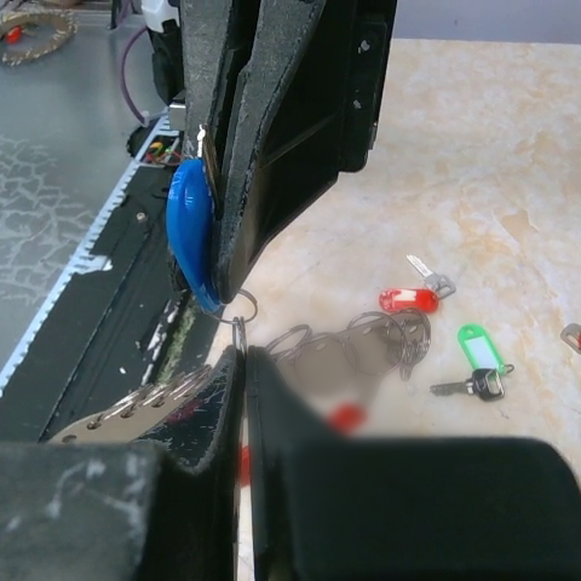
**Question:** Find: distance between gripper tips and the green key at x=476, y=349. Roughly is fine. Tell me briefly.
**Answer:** Measured at the fingertips, my distance to the green key at x=476, y=349 is 28cm.

